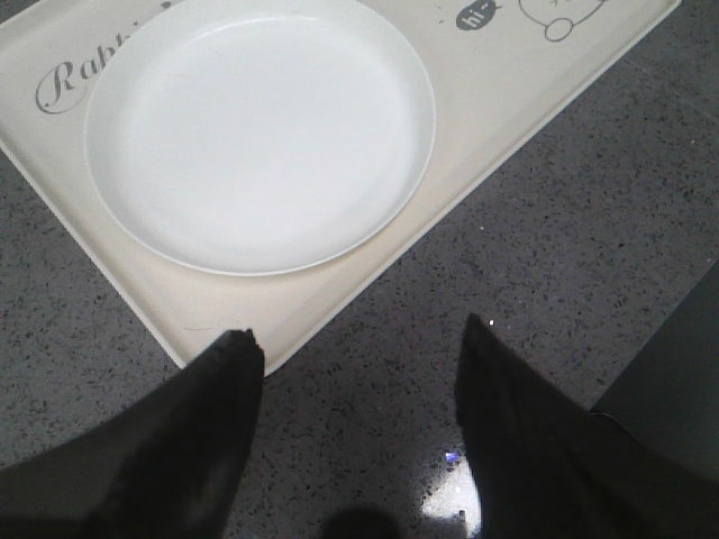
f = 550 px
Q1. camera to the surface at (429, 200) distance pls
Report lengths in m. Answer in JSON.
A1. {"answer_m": 0.293}

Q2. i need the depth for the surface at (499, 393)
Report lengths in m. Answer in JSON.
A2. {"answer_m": 0.096}

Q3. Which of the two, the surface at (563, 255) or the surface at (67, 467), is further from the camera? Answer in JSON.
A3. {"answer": "surface at (563, 255)"}

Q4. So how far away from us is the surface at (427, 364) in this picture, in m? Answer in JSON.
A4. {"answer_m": 0.262}

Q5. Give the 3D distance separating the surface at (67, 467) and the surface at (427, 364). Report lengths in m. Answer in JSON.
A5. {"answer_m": 0.207}

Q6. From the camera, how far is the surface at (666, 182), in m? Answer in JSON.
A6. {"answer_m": 0.299}

